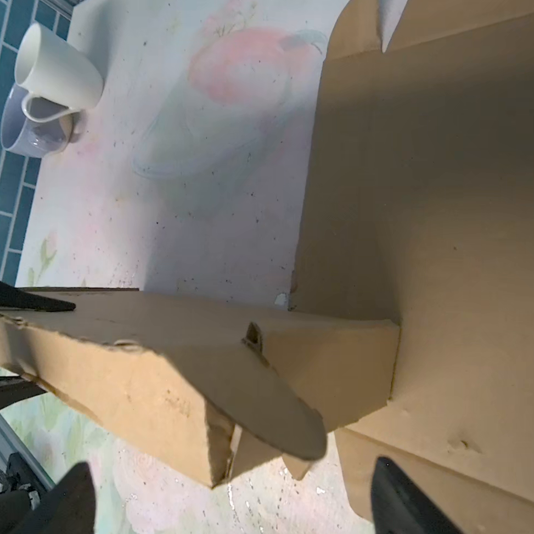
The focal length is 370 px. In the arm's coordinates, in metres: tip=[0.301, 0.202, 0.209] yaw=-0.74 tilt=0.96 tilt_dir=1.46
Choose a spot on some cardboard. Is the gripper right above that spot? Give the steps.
Cardboard: at (522, 216)
Spot straight below the gripper: (419, 413)
Error right in the picture: about 0.071 m
Error up in the picture: about 0.107 m
Picture right, in the arm's axes = (cos(yaw), sin(yaw)) = (cos(-0.74), sin(-0.74)) = (0.738, -0.674)
Picture up, in the arm's axes = (-sin(yaw), cos(yaw)) = (0.674, 0.738)
Move = error right * picture right + error up * picture up = 0.071 * (0.738, -0.674) + 0.107 * (0.674, 0.738) = (0.125, 0.031) m
Target = tip + move = (0.301, 0.202) + (0.125, 0.031) = (0.426, 0.233) m
Length of the move = sqrt(0.125^2 + 0.031^2) = 0.129 m
Lined up (within 0.02 m)? 0.129 >= 0.02, so no
